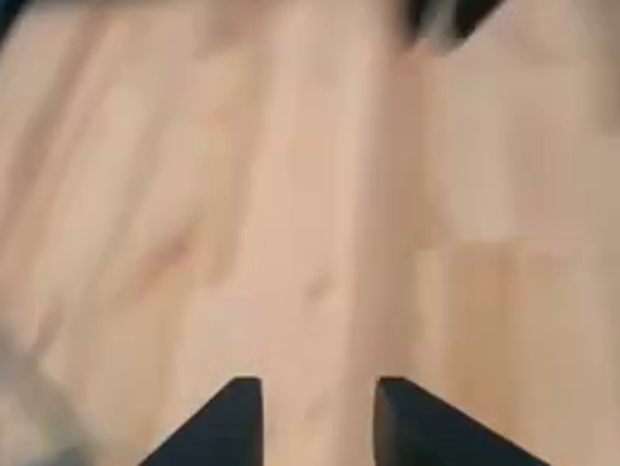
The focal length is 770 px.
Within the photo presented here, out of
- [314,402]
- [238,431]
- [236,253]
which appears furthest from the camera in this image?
[236,253]

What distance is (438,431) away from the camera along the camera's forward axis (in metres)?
0.086

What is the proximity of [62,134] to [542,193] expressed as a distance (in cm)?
32.8

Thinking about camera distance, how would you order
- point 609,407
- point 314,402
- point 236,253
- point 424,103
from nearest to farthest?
point 609,407 < point 314,402 < point 236,253 < point 424,103

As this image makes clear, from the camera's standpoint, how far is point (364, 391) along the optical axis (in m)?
0.373

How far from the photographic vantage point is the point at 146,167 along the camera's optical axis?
0.508 meters

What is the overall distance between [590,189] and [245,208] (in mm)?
195

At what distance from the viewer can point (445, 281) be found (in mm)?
408

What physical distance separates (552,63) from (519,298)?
188 millimetres

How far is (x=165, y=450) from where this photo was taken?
3.11 inches

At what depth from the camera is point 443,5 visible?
26.3 cm

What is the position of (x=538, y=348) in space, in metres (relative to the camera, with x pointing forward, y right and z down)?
(0.374, 0.108, 0.056)

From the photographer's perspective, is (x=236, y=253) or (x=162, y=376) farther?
(x=236, y=253)

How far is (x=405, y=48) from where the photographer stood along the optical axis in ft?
1.793

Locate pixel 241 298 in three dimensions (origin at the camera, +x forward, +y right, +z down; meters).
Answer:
(0.422, -0.039, 0.036)

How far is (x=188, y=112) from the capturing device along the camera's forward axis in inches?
21.20

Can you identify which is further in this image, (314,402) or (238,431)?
(314,402)

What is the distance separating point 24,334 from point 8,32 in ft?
1.105

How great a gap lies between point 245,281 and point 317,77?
179mm

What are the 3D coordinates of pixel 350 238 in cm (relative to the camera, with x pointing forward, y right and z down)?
(43.9, 2.2, 0.4)

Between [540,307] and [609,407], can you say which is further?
[540,307]

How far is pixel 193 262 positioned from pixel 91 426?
4.42 inches

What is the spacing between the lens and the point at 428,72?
0.524m
